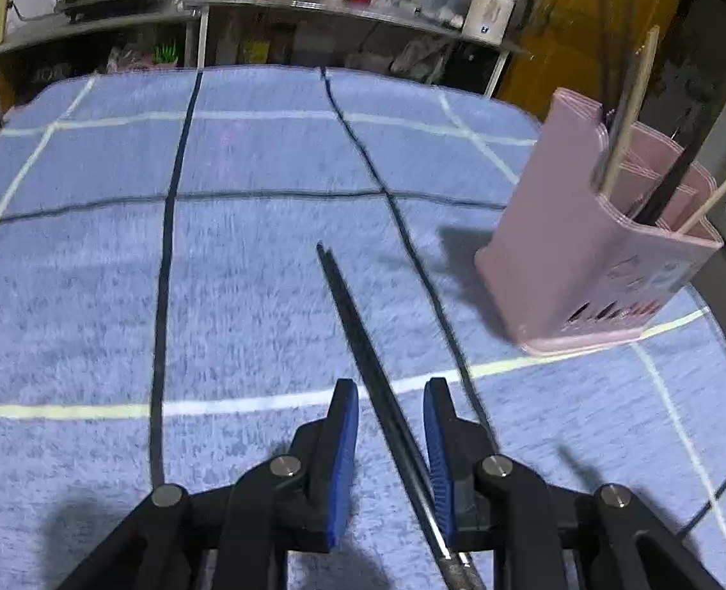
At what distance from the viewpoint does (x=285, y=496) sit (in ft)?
0.232

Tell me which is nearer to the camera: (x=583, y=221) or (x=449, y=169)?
(x=583, y=221)

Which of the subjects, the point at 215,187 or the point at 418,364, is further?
the point at 215,187

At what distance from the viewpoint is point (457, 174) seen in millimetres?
360

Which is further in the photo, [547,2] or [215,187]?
[547,2]

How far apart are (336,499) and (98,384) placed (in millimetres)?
154

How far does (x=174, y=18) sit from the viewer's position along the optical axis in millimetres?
779

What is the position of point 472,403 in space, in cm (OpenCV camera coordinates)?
(5.8, 5.8, 20.0)

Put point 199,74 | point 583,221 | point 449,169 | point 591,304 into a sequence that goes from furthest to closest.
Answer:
point 199,74 > point 449,169 > point 591,304 > point 583,221

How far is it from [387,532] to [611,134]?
212mm

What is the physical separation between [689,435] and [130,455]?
1.175 ft

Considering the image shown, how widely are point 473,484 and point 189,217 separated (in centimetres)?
24.2

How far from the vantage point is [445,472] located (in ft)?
0.254

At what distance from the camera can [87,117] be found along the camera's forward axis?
1.022 feet

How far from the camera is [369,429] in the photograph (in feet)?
0.594

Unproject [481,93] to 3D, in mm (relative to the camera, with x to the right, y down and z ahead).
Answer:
(435, -759, 1293)

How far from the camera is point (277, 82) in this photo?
0.428 m

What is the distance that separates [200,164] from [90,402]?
0.207 meters

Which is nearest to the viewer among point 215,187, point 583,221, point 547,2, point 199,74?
point 583,221

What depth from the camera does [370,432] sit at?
0.590 feet

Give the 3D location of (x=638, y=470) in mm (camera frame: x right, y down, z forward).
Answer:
(169, 111, 184)

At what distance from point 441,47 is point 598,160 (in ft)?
4.848

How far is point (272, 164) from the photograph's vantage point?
0.306 meters
